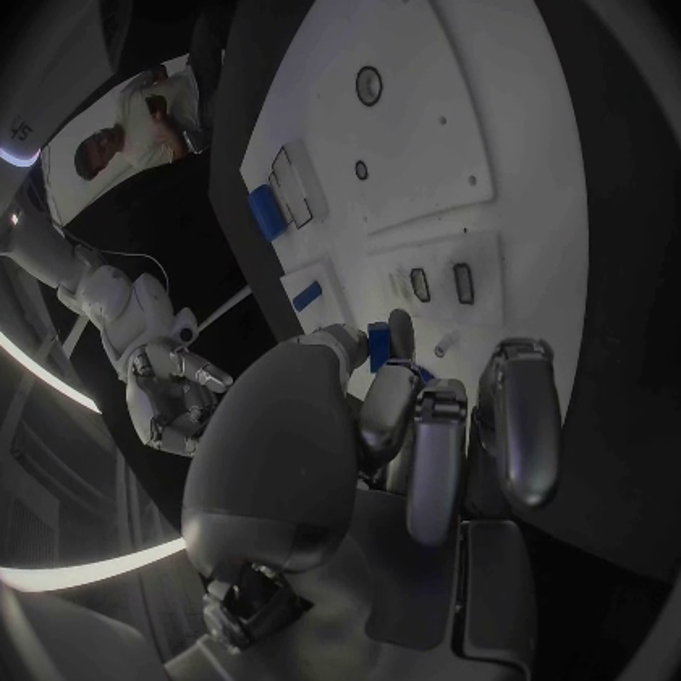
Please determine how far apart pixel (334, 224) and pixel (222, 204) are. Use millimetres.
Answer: 435 mm
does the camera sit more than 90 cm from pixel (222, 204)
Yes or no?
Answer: no
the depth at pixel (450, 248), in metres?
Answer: 0.130 m
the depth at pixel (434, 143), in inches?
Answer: 4.0 in
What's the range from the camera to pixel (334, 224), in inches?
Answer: 8.6 in
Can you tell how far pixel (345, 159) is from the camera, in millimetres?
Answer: 160 mm
